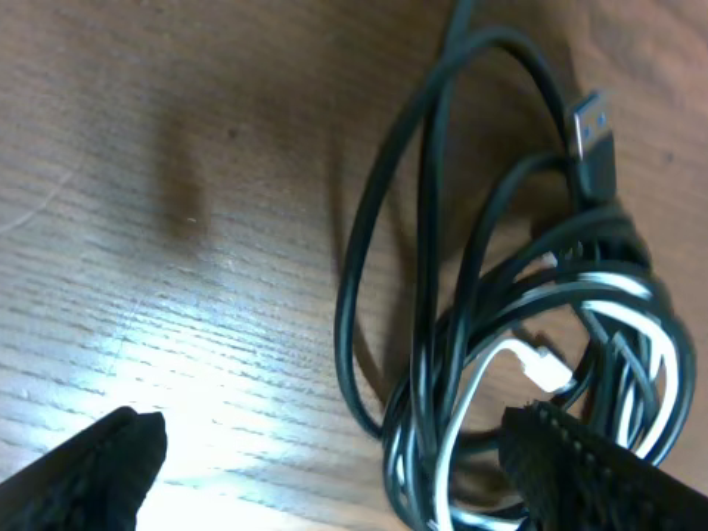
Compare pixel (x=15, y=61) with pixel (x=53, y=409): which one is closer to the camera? pixel (x=15, y=61)
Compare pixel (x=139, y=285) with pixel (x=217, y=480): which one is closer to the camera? pixel (x=139, y=285)
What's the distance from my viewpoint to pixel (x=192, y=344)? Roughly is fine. 0.14 meters
